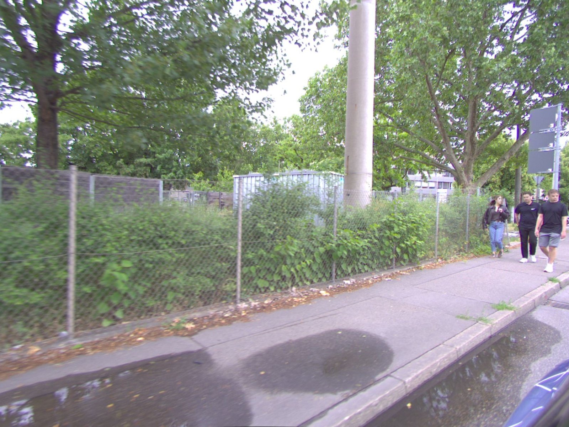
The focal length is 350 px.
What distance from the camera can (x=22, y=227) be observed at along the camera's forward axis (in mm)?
3271

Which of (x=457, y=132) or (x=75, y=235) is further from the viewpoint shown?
(x=457, y=132)

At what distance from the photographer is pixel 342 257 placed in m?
6.22

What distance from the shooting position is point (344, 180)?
655cm

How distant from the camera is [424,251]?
8.05 meters

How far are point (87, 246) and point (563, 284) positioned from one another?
8183 mm

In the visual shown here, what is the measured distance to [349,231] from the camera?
6.42m

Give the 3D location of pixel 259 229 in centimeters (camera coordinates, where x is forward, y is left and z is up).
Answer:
(488, 35, -21)

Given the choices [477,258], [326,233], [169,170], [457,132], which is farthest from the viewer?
[169,170]

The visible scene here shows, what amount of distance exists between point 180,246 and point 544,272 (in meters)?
7.55

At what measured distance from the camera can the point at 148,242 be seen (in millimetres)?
3935

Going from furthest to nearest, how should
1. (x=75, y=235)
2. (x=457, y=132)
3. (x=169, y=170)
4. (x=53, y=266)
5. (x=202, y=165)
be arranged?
(x=202, y=165)
(x=169, y=170)
(x=457, y=132)
(x=53, y=266)
(x=75, y=235)

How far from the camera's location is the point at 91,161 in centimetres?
3218

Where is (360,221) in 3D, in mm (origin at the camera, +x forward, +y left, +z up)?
(6651, -1393, -146)

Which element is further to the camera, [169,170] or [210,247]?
[169,170]

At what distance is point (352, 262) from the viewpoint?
6.55m

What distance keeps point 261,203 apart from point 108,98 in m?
2.68

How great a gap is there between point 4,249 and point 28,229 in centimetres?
33

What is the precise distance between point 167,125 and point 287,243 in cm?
238

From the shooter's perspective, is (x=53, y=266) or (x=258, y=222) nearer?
(x=53, y=266)

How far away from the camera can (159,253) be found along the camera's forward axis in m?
3.91

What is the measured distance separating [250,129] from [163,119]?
4.30 feet

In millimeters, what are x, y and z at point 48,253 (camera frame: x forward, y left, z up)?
(3156, 2193, -362)
